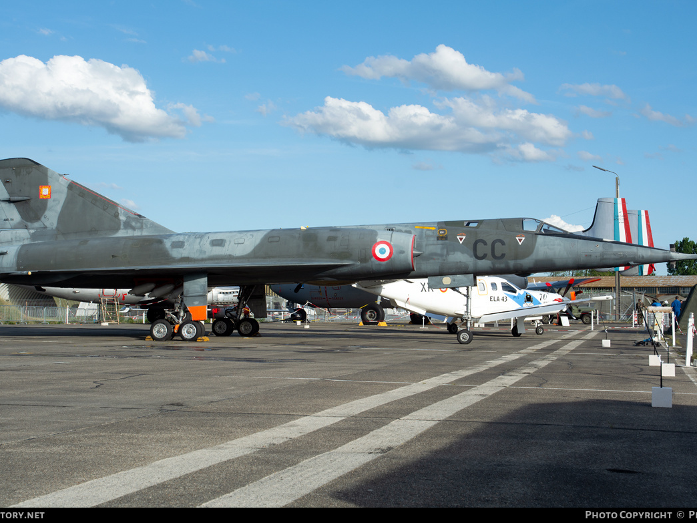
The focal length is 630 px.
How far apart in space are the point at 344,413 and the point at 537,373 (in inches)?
210

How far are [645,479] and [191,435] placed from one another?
3412mm

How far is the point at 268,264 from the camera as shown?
1951 cm

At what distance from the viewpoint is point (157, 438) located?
5.13m

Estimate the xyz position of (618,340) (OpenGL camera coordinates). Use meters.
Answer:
(9.80, -2.86, -22.79)

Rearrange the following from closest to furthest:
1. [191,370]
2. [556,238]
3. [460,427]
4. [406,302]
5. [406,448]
1. [406,448]
2. [460,427]
3. [191,370]
4. [556,238]
5. [406,302]

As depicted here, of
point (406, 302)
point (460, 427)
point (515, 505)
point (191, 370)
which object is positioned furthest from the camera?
point (406, 302)

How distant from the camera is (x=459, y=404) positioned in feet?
22.7

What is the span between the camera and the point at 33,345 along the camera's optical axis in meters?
17.3

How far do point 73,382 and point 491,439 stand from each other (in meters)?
6.33

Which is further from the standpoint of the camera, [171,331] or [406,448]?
[171,331]

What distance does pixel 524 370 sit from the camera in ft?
36.1

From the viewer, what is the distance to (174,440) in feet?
16.6

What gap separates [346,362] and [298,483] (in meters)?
8.70

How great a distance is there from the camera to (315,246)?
19.6 metres

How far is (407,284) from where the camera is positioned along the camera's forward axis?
2584 cm

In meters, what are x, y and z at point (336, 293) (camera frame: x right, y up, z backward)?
(-0.62, -1.72, -34.05)

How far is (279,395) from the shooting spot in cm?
766

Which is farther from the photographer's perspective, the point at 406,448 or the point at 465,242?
the point at 465,242

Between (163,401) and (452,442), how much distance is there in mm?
3649

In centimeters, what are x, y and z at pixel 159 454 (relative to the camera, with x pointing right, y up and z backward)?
(-135, -138, -455)

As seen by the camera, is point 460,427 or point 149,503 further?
point 460,427

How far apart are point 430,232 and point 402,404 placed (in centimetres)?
1286
